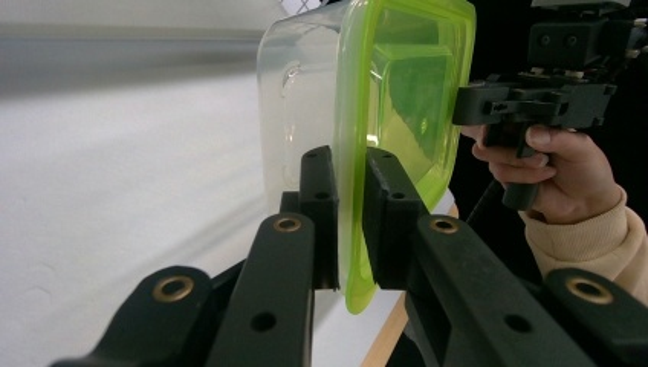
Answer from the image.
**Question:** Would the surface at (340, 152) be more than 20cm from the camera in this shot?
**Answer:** No.

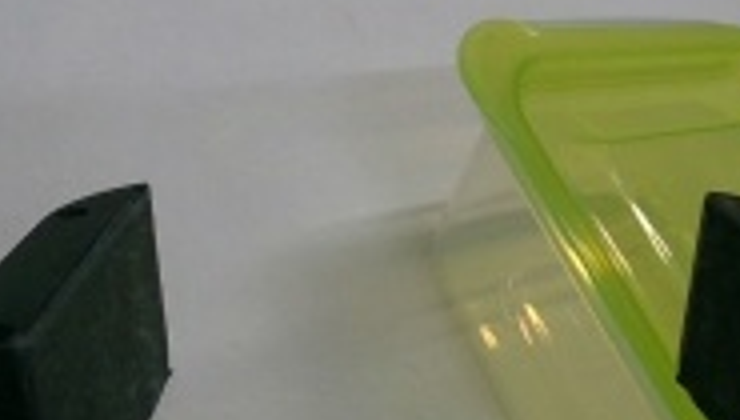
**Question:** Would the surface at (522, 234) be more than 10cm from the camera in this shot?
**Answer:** Yes.

